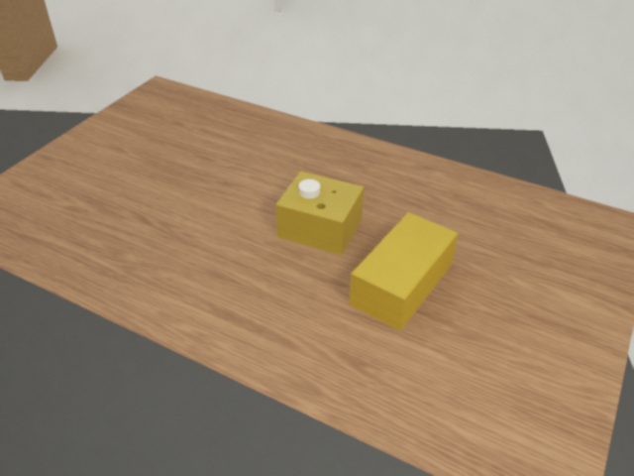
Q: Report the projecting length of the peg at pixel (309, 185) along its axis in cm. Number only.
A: 0.8
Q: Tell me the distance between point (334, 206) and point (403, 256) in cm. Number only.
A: 9.1
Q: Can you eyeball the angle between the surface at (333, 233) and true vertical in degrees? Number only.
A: 0
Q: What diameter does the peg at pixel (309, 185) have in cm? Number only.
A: 2.0
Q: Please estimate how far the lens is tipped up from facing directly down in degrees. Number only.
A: 48
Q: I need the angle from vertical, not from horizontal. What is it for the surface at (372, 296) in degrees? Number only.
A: 0
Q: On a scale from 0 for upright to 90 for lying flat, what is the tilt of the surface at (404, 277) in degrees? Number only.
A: 90
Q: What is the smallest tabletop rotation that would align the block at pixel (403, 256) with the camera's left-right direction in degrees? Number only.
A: 55
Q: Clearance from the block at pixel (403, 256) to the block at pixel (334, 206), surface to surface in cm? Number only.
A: 4.2
